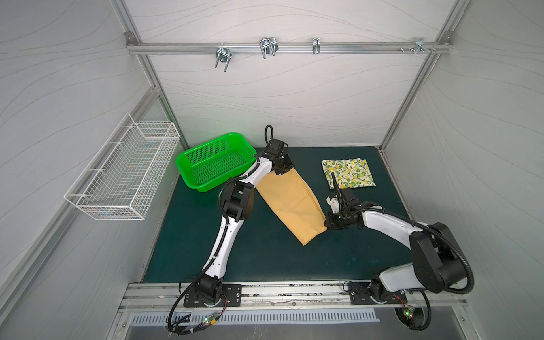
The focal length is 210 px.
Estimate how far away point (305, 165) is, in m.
1.165
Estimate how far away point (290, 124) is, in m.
1.158
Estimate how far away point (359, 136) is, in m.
1.216
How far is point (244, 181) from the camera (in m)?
0.692
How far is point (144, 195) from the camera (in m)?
0.608
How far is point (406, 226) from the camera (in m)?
0.513
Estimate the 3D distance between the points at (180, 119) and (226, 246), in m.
0.762
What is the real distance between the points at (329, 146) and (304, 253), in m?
0.663
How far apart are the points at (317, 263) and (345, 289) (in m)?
0.131
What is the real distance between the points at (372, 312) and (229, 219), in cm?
59.7
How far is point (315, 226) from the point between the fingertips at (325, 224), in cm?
4.9
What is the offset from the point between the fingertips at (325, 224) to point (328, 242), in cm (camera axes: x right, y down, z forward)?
0.9, 7.1, -2.5
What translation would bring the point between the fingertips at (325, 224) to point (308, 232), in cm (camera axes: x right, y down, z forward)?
-8.0, 2.7, -2.6
